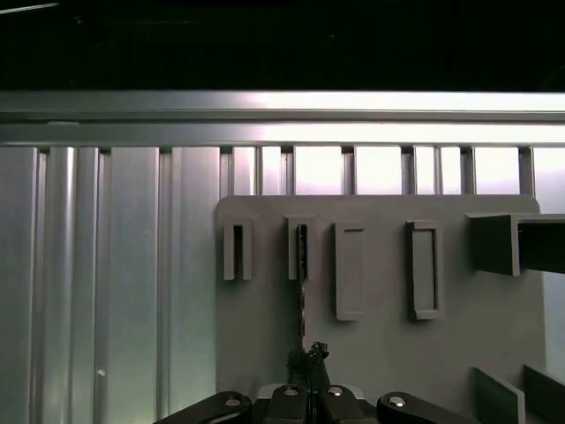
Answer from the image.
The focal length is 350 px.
From the image, the width of the grey holder block located at <426, 299> is estimated at 2cm.
Measured along its longest side, the grey holder block located at <426, 299> is about 6cm.
